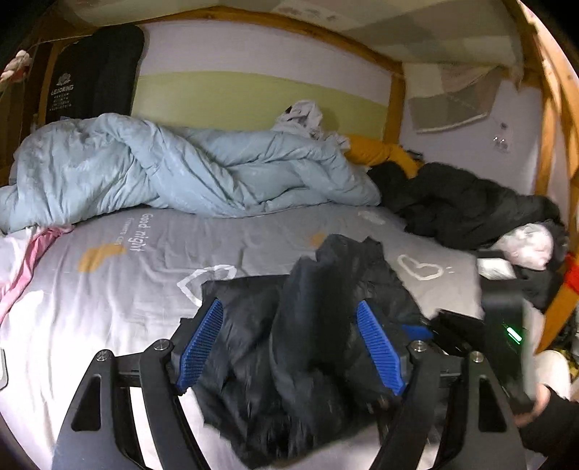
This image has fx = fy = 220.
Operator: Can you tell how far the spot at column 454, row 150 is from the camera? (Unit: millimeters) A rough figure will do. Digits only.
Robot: 877
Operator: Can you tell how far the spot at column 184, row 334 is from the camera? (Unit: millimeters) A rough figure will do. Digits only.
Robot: 76
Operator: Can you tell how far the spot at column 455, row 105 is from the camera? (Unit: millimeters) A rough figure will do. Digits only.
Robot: 713
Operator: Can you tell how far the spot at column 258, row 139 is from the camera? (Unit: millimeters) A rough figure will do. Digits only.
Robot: 669
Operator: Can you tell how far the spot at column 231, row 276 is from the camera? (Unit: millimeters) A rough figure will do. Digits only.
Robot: 409
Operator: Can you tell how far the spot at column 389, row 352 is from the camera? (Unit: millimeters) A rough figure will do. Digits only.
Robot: 70
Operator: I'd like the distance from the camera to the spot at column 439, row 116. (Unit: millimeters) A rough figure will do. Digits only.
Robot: 824
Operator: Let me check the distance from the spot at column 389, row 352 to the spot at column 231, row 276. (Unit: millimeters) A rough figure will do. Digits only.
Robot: 370
